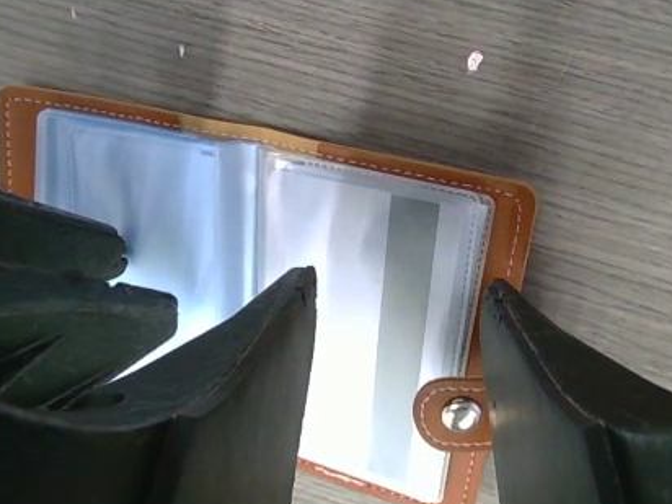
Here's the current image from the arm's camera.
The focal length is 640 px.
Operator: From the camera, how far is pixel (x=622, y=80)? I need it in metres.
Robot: 0.142
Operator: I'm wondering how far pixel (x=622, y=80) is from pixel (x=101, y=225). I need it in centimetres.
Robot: 14.4
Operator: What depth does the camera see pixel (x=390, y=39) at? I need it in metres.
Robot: 0.157
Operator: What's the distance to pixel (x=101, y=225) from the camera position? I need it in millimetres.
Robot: 188
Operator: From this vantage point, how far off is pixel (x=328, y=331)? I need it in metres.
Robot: 0.184
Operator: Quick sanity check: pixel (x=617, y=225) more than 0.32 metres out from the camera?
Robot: No.
